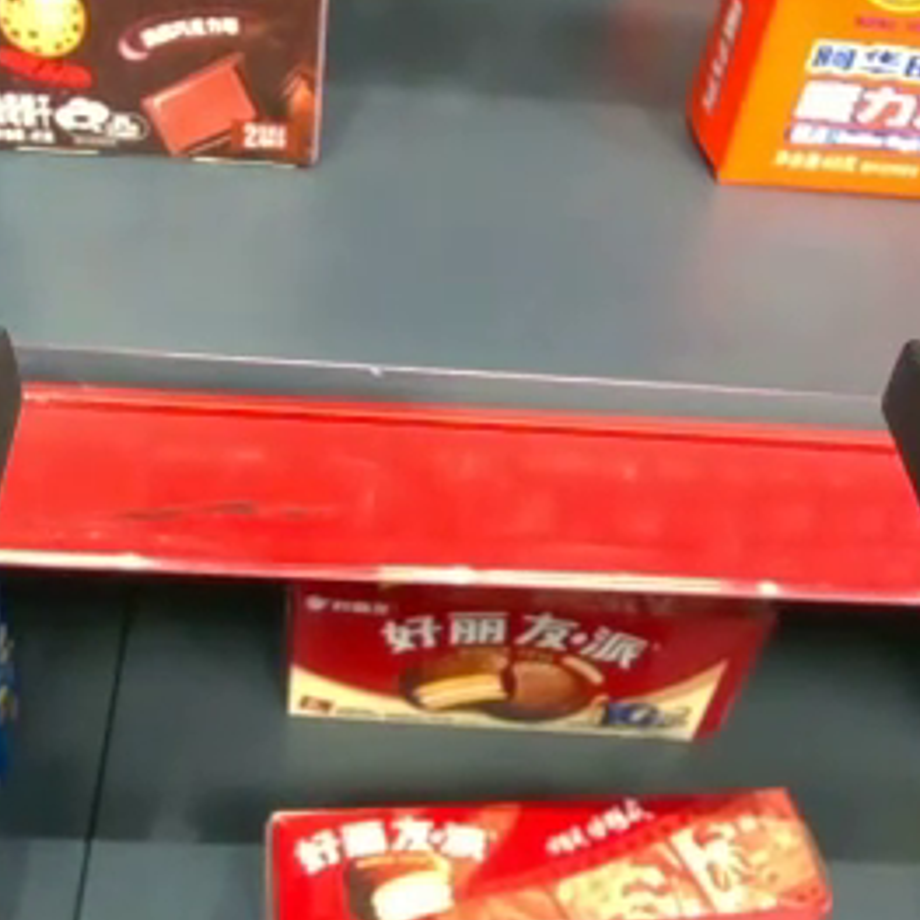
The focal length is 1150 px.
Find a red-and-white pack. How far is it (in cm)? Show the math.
Pixel: (631, 904)
Edge pixels: (276, 912), (828, 900)
Size in pixels = √((828 - 276)² + (912 - 900)²) = 552 px
Real size ≈ 23.3 cm
Depth = focal length × real size / size in pixels = 1150 × 23.3 / 552 = 48.5 cm
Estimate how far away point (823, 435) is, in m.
0.261
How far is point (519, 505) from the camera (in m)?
0.261
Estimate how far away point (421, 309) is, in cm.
27.0
